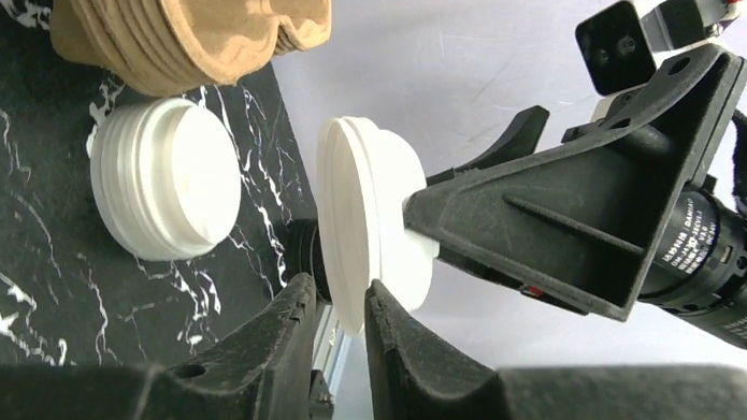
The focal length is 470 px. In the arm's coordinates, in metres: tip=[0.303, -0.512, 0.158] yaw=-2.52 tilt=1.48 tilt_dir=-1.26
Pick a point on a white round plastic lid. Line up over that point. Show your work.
White round plastic lid: pixel (371, 174)
Spot straight below the gripper: (13, 308)
Offset right in the picture ~ 0.000 m
Offset up in the picture ~ 0.038 m
Picture right, in the arm's axes = (cos(yaw), sin(yaw)) = (cos(-2.52), sin(-2.52)) = (-0.813, -0.582)
Picture up, in the arm's axes = (-sin(yaw), cos(yaw)) = (0.582, -0.813)
Move = offset right * picture right + offset up * picture up = 0.000 * (-0.813, -0.582) + 0.038 * (0.582, -0.813) = (0.022, -0.031) m
Target = tip + move = (0.303, -0.512) + (0.022, -0.031) = (0.325, -0.543) m
Distance to move = sqrt(0.022**2 + (-0.031)**2) = 0.038 m
Lined up before the move (within 0.02 m)? 0.038 >= 0.02, so no
